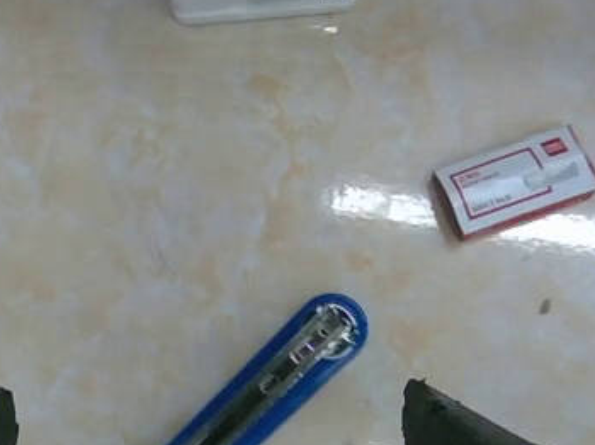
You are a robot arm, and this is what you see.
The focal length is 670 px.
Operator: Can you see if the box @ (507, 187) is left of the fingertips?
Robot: No
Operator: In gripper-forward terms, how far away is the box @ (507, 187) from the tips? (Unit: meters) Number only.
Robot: 0.181
